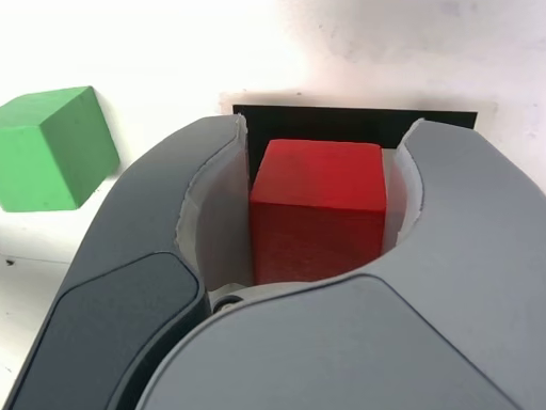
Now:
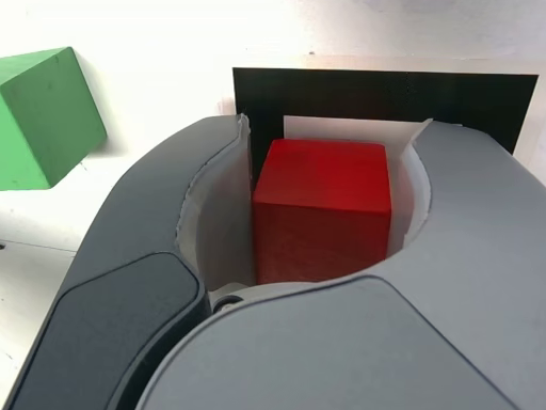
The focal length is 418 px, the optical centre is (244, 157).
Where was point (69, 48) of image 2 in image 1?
[90, 87]
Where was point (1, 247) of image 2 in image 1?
[10, 263]
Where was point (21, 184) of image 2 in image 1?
[52, 206]
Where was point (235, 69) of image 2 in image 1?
[234, 106]
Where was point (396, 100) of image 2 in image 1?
[368, 131]
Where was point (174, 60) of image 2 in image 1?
[183, 98]
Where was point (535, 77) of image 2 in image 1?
[475, 113]
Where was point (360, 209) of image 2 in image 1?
moved
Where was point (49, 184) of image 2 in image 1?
[76, 205]
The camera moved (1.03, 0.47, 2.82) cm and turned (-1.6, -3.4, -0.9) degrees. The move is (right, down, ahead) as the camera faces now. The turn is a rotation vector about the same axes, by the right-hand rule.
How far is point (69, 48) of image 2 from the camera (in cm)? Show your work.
Same point in image 1: (90, 87)
Lens distortion: small
Corrected for the turn = (90, 87) rotated by (1.6, 3.4, 0.9) degrees = (118, 74)
Disparity in x = 118 - 69 = 49 px
Pixels from centre = 118 - 244 = -126 px
Depth = (focal length * move right - pixels from centre * move ahead) / disparity = (418 * 1.03 - (-126) * 2.82) / 49 = (430.54 - (-355.32)) / 49 = 785.86 / 49 = 16.0 cm
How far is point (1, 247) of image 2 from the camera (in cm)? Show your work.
Same point in image 1: (10, 263)
Lens distortion: small
Corrected for the turn = (10, 263) rotated by (1.6, 3.4, 0.9) degrees = (41, 244)
Disparity in x = 41 - 1 = 40 px
Pixels from centre = 41 - 244 = -203 px
Depth = (focal length * move right - pixels from centre * move ahead) / disparity = (418 * 1.03 - (-203) * 2.82) / 40 = (430.54 - (-572.46)) / 40 = 1003 / 40 = 25.1 cm
